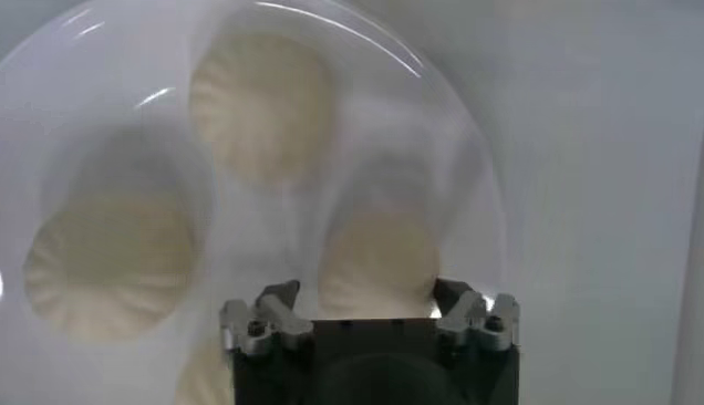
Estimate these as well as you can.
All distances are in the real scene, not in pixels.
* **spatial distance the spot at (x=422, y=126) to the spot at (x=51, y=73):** 8.1 in
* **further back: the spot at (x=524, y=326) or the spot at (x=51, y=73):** The spot at (x=524, y=326)
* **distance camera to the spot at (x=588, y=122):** 10.4 in
